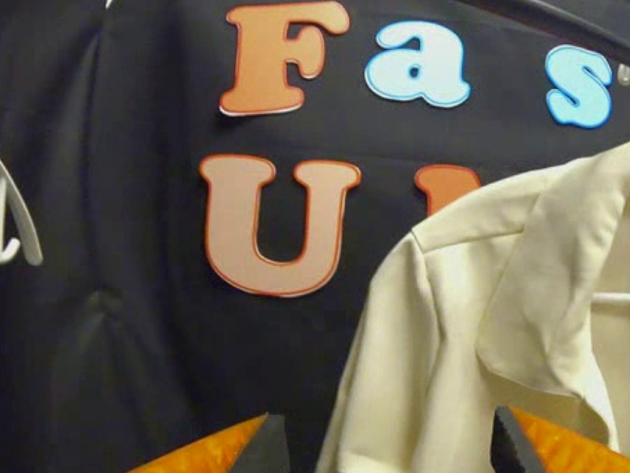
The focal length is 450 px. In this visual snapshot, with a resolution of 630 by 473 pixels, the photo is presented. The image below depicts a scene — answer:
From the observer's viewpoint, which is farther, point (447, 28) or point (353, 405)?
point (447, 28)

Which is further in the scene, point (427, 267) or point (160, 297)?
point (160, 297)

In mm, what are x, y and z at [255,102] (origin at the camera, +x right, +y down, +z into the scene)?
(-129, -307, 867)

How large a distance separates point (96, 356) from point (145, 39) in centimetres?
80.1

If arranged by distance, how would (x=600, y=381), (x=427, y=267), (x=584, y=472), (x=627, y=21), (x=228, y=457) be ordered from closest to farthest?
(x=584, y=472)
(x=228, y=457)
(x=600, y=381)
(x=427, y=267)
(x=627, y=21)

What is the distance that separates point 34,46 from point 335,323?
2.874 ft

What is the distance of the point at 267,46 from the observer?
34.79 inches

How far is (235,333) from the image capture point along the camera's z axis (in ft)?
3.001

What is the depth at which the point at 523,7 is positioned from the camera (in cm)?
18.5

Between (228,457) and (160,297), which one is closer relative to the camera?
(228,457)

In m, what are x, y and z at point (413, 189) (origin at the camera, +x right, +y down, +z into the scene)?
(0.192, -0.104, 0.851)

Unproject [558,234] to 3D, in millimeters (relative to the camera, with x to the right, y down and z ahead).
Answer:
(140, 0, 230)

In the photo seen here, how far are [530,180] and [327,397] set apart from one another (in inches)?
32.34

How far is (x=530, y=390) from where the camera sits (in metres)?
0.235

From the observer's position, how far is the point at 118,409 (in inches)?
33.11

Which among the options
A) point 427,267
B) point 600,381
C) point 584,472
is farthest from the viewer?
point 427,267

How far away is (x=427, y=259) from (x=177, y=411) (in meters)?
0.897

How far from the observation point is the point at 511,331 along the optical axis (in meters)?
0.243

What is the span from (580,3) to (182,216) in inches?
46.18

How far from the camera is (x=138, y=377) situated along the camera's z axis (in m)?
0.892

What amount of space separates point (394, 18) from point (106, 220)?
813mm

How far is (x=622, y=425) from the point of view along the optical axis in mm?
229

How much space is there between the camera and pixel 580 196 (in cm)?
22.4
